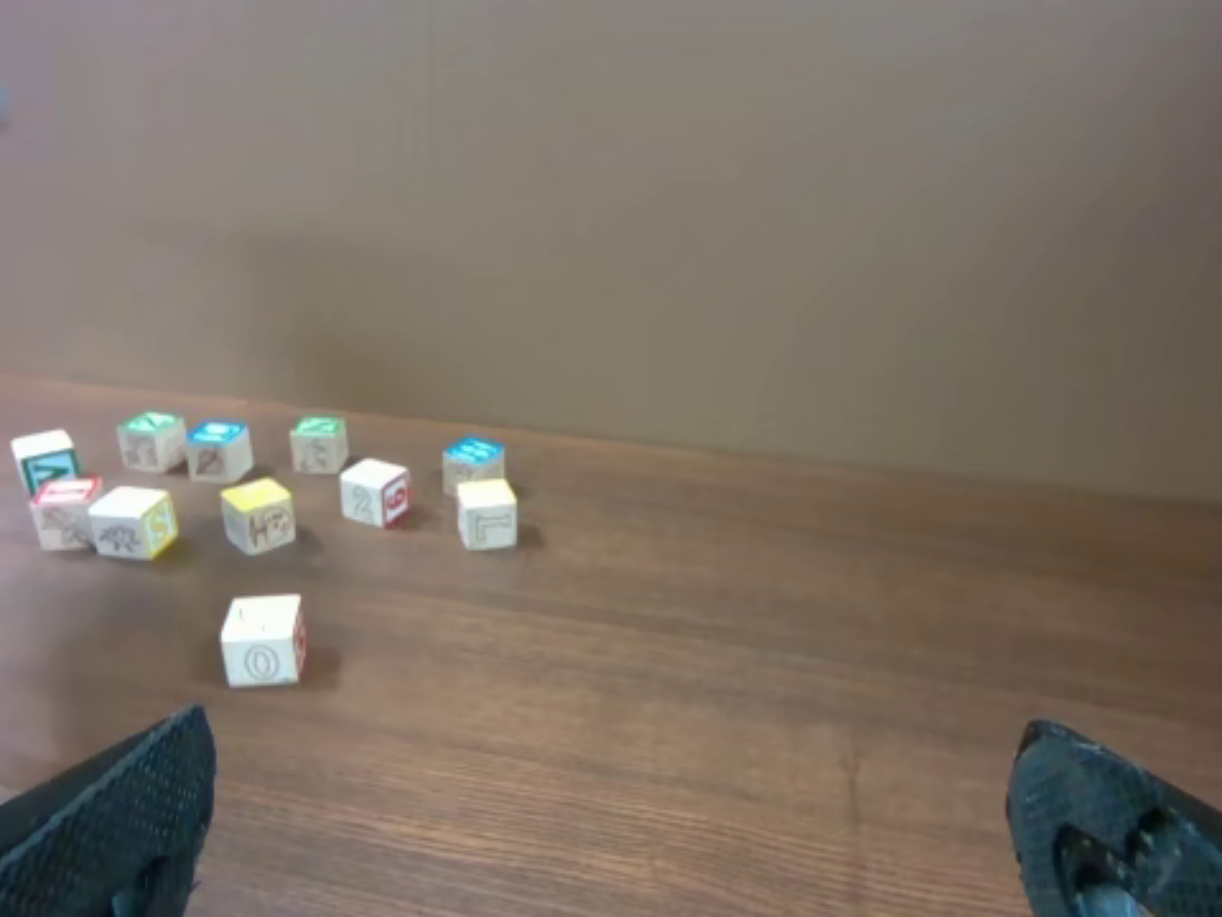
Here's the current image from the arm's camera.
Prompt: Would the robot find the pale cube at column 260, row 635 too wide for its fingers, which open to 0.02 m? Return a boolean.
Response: true

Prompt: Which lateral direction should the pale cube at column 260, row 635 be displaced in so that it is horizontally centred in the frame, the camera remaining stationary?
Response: right

